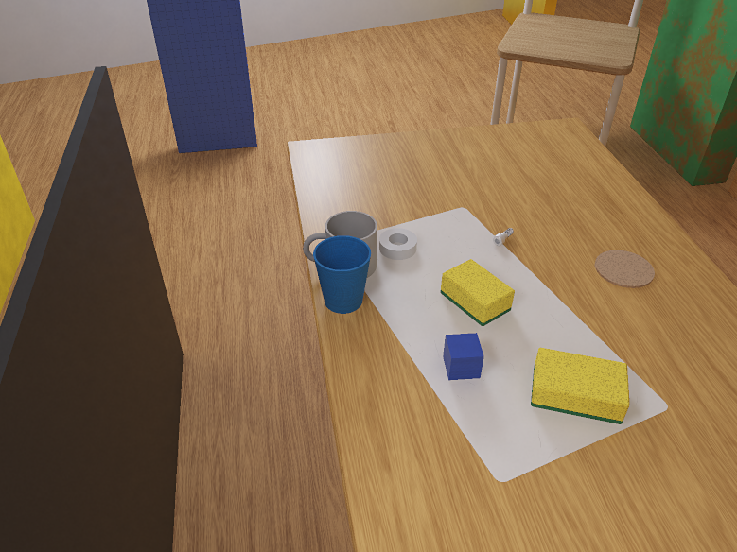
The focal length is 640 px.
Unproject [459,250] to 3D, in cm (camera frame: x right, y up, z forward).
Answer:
(15.1, 4.2, 107.0)

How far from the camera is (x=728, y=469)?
0.755 m

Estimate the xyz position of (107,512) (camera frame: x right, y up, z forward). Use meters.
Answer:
(-0.368, -0.334, 0.902)

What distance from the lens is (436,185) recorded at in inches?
48.21

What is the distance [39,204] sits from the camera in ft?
7.389

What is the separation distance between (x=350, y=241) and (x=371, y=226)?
0.257 feet

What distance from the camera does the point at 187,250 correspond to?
2.058 metres

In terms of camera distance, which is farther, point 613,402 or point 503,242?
point 503,242

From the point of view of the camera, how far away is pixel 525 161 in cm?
129.6

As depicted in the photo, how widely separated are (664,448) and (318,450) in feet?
2.870

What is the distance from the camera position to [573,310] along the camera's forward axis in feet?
3.154

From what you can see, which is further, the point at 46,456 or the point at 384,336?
the point at 384,336

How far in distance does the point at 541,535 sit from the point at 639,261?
1.740ft

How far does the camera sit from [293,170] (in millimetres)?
1265

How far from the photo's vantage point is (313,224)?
112.7 cm

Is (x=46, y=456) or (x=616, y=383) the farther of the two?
(x=616, y=383)

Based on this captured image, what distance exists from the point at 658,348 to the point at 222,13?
189.5cm
